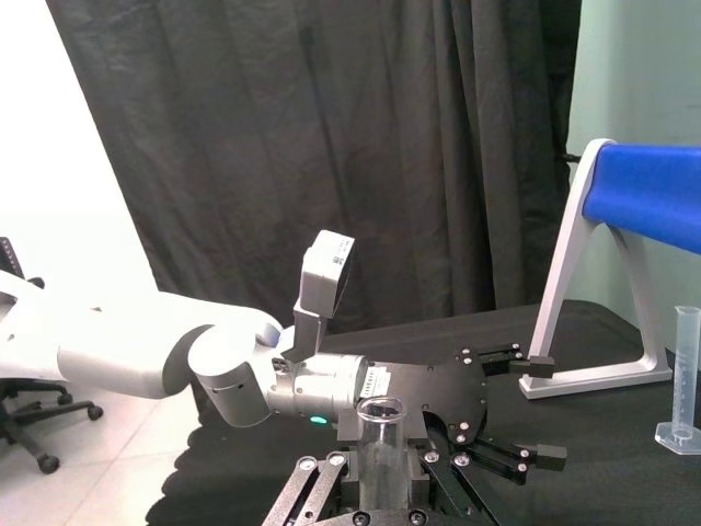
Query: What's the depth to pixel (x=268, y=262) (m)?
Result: 1.263 meters
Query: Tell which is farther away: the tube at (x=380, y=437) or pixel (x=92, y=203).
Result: pixel (x=92, y=203)
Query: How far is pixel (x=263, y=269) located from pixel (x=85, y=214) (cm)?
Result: 142.2 centimeters
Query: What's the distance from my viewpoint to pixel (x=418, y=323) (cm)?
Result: 71.7 centimeters
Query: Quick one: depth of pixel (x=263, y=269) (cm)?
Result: 127.2 centimeters
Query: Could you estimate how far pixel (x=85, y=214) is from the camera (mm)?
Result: 2151 millimeters
